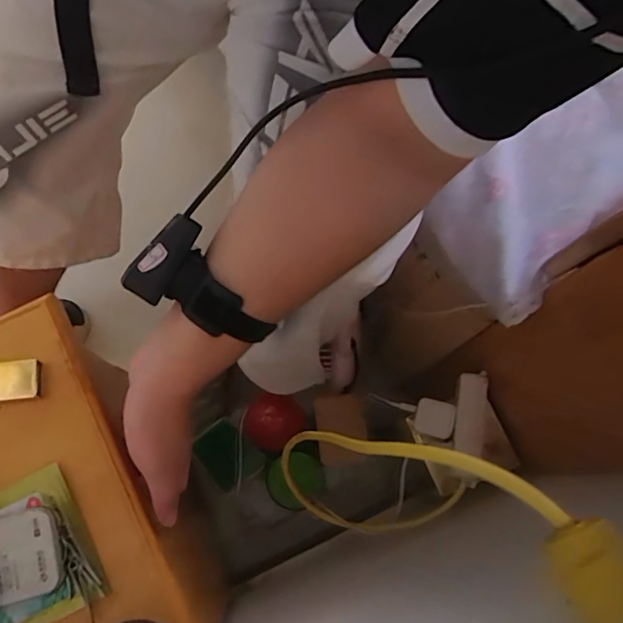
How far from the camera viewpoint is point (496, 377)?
595 millimetres

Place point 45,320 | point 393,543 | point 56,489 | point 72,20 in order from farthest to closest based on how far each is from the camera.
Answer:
point 393,543, point 72,20, point 45,320, point 56,489

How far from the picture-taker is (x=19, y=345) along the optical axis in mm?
428

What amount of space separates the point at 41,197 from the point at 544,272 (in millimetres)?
541

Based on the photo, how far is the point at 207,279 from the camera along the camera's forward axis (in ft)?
1.210

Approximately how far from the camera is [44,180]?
1.913 ft

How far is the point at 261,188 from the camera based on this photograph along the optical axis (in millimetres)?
371

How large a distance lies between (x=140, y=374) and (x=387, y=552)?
0.343 metres

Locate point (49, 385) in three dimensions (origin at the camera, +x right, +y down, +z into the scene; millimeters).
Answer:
(-228, 65, 420)

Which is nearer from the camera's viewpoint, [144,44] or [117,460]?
[117,460]

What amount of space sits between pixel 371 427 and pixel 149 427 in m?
0.453

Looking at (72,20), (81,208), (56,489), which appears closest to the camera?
(56,489)

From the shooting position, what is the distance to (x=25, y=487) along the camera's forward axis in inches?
15.28

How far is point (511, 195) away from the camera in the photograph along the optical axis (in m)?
0.491

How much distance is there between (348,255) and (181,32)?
1.134 feet

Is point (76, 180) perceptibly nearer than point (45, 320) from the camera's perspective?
No

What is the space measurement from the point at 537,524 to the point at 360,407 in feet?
1.334

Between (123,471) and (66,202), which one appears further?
(66,202)

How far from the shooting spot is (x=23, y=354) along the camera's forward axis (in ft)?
1.396

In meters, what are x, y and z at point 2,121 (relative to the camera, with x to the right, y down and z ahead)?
(-0.319, -0.194, 0.516)

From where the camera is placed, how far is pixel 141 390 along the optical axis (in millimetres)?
384

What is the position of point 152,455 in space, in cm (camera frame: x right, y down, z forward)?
(-12.0, 10.9, 36.8)

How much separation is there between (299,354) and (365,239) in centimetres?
18.2
